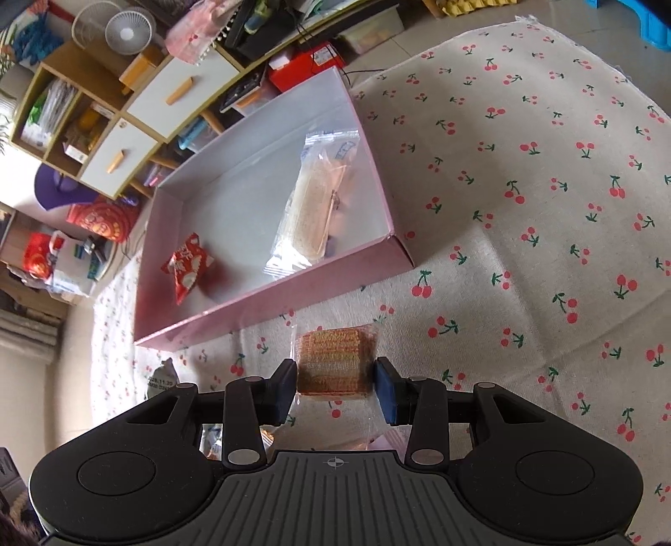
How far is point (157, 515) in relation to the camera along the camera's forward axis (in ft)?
0.12

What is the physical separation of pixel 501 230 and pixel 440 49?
21.4 cm

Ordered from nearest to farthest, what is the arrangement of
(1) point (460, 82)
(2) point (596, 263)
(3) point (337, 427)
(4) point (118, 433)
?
(4) point (118, 433), (2) point (596, 263), (3) point (337, 427), (1) point (460, 82)

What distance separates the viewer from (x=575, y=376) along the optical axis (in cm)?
12.3

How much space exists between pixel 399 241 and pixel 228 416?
12.0 centimetres

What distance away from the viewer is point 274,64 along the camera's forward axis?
78.8 centimetres

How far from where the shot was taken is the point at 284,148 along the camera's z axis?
28.6 cm

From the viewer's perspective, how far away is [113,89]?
2.286ft

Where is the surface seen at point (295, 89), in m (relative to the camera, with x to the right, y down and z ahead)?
(-0.038, -0.185, 0.246)

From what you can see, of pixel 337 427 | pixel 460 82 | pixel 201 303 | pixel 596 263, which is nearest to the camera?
pixel 596 263

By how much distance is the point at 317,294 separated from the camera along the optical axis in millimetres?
202

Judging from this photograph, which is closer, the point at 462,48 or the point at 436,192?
the point at 436,192

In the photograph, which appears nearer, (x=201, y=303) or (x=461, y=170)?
(x=461, y=170)

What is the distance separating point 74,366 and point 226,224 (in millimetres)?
1978

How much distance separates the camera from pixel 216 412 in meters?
0.08

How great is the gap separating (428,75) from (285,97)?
136 mm

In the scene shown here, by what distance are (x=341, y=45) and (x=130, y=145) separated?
0.80 m

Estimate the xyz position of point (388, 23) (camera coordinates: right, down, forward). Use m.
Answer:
(0.162, -0.841, 0.714)

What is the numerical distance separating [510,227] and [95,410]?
58.2cm

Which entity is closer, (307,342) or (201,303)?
(307,342)

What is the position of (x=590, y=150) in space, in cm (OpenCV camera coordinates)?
(17.0, -9.3, 14.3)

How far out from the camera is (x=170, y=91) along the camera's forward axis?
0.74 m

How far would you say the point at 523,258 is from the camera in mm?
155
